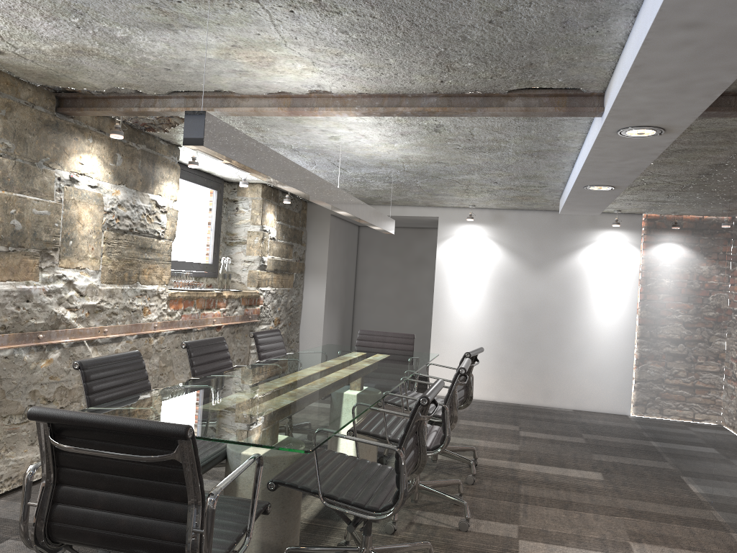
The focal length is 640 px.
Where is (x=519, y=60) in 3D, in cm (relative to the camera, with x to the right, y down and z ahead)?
(60, -86, 255)

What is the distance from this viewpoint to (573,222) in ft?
22.8

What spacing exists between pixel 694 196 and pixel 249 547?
13.1 ft

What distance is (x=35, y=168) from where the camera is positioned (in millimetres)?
3388

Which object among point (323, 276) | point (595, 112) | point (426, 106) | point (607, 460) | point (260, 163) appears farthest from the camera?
point (323, 276)

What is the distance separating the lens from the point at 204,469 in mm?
2505

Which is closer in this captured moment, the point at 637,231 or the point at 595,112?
the point at 595,112

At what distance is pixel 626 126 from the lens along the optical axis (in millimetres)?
2901

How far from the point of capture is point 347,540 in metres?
2.86

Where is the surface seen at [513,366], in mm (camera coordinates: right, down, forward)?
(1608, 1001, 7075)

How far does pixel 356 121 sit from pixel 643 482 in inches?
121

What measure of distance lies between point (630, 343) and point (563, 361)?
706mm

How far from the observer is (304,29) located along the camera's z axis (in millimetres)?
2375

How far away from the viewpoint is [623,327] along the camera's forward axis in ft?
22.4

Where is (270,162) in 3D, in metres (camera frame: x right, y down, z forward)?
(-0.39, -0.46, 2.57)

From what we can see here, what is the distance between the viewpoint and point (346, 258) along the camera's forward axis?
8414mm

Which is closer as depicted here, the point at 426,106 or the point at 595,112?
the point at 595,112

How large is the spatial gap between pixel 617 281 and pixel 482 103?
4.46 metres

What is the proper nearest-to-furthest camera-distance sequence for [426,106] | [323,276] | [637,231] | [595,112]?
[595,112]
[426,106]
[637,231]
[323,276]

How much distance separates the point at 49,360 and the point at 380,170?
2.82m

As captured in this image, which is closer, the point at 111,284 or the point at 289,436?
the point at 289,436

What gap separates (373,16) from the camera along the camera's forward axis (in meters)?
2.22

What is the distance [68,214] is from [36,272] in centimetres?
40
